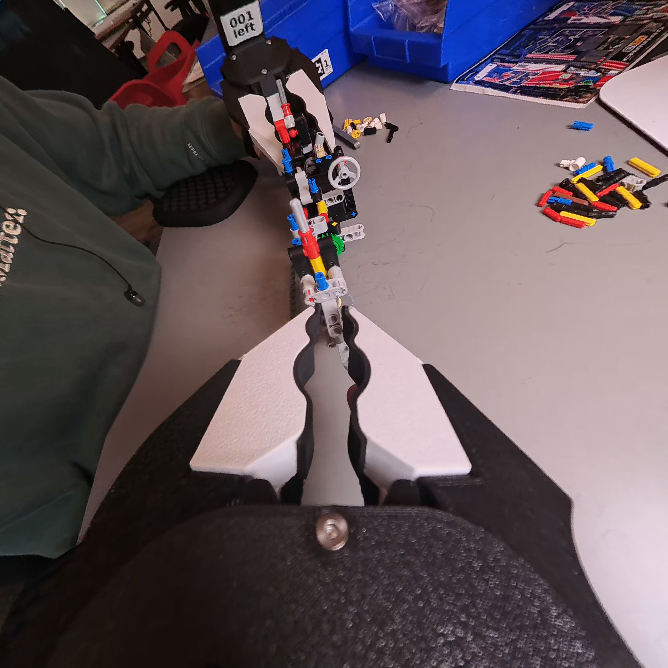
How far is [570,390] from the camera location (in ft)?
0.554

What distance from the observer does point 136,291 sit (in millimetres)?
333

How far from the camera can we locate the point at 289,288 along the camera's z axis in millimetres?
285

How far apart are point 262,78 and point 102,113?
0.930ft

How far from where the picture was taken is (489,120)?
30.6cm

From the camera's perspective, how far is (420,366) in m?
0.093

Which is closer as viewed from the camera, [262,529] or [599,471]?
[262,529]

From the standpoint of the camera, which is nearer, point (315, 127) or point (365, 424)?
point (365, 424)

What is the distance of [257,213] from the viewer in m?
0.381

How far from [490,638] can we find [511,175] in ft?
1.065

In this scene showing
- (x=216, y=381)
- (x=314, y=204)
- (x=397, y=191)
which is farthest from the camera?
(x=397, y=191)

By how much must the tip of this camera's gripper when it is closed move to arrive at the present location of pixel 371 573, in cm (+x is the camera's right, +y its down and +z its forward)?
(0.6, 5.2, -10.8)

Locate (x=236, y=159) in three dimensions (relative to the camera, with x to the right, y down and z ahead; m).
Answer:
(-0.146, -0.260, 0.419)

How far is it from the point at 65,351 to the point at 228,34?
342mm

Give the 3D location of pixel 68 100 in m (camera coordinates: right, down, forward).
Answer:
(-0.362, -0.319, 0.382)

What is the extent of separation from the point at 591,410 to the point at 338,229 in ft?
0.645

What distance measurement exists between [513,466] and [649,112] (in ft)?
1.163

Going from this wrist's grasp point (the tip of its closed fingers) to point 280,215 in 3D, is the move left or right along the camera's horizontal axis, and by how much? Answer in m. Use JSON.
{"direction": "left", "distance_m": 0.068}

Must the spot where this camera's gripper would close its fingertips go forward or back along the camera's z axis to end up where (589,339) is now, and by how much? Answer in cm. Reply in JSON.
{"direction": "forward", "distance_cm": 2.5}

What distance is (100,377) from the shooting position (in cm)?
28.0

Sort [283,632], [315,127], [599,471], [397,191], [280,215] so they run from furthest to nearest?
1. [280,215]
2. [397,191]
3. [315,127]
4. [599,471]
5. [283,632]

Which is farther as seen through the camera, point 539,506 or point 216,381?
point 216,381

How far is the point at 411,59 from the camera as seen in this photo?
0.369 meters

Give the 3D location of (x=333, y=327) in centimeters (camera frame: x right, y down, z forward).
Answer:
(0.0, -0.4, 15.5)

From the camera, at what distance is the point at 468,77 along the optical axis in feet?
1.146

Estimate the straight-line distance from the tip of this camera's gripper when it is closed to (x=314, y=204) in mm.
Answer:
122

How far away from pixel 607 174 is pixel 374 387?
0.284 metres
